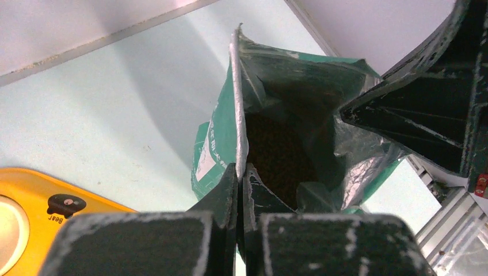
side-to-side offset of the yellow double-bowl feeder near (41,200) from fingertips
I need it in centimeters.
31 centimeters left
Along the approach vector, what's the offset from the TCP to the yellow double-bowl feeder near (41,200), in centimeters?
9 centimeters
